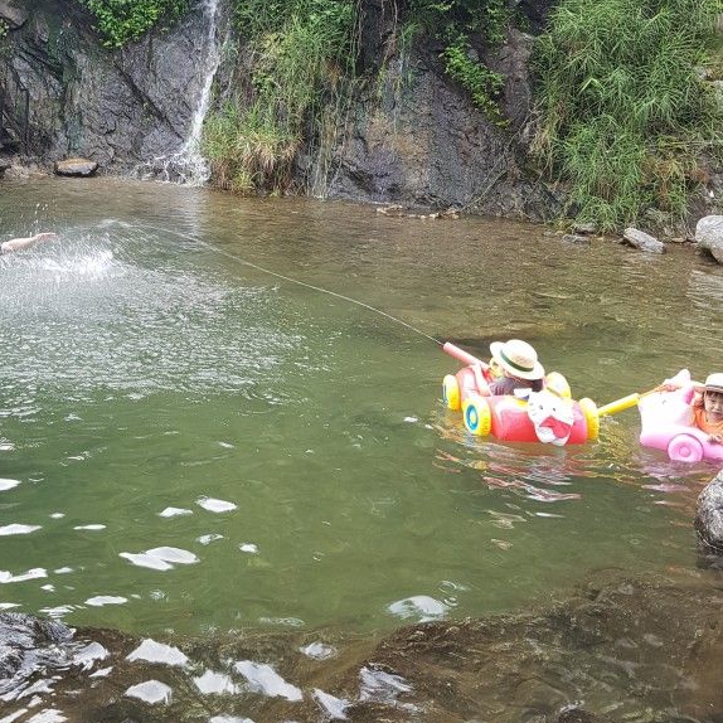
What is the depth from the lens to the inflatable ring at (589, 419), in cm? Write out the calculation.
Edges: (585, 397), (595, 440)
Physical size parallel to the image plane ≈ 26.3 cm
Size in pixels = √((595 - 585)² + (440 - 397)²) = 44 px
Focal length ≈ 910 px
Depth = focal length × physical size / size in pixels = 910 × 26.3 / 44 = 543.9 cm
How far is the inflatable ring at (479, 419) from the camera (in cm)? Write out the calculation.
Edges: (477, 396), (477, 437)
Physical size parallel to the image plane ≈ 24.0 cm
Size in pixels = 437 - 396 = 41 px
Depth = focal length × physical size / size in pixels = 910 × 24.0 / 41 = 532.7 cm
